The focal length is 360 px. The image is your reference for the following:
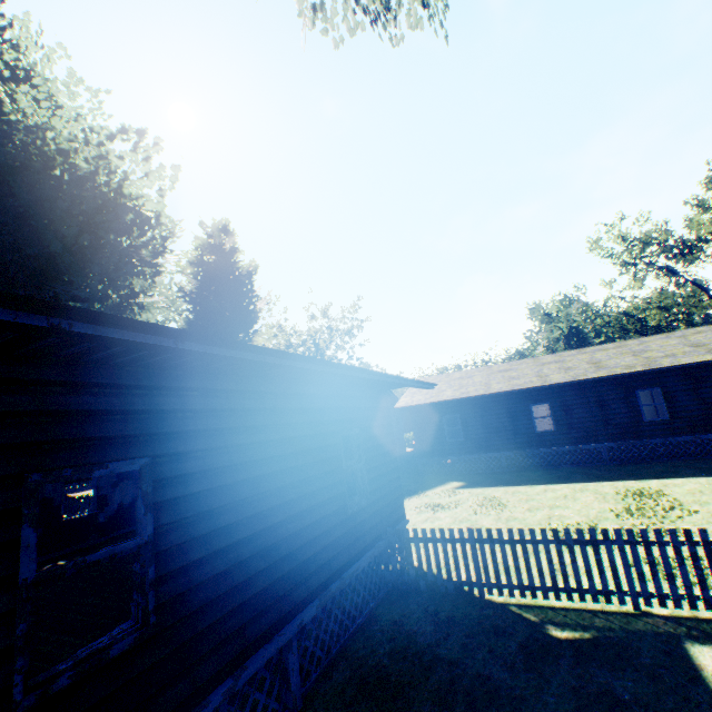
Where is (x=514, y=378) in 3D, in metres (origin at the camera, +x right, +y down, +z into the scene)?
(9.55, 1.37, 21.44)

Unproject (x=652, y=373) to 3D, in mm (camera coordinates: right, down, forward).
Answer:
(15056, 876, 18078)

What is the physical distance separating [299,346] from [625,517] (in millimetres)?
45776

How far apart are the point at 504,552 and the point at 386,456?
330 cm

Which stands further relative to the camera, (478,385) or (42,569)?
(478,385)

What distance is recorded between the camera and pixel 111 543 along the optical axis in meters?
11.4

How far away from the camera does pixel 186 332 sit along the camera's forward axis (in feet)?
9.03

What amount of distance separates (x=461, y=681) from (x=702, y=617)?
4009 millimetres

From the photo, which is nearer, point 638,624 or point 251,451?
point 251,451

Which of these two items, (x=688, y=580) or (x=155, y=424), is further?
(x=688, y=580)

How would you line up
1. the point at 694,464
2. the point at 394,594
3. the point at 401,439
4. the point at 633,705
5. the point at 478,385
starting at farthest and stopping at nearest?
the point at 401,439
the point at 478,385
the point at 694,464
the point at 394,594
the point at 633,705

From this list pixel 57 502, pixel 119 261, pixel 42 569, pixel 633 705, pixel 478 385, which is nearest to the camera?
pixel 633 705

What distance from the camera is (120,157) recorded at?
15.1 m

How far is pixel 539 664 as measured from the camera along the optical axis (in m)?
5.00

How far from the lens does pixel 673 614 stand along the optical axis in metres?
5.70

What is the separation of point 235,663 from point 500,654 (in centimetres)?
387

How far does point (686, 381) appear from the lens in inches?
687

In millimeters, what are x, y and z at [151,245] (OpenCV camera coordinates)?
(-9937, -5388, 17328)

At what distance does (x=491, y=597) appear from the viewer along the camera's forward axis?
6.95 m

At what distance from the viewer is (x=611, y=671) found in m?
4.71

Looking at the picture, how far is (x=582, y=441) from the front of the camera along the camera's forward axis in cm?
1903

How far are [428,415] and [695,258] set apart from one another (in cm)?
3291

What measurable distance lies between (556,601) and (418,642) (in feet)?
8.99
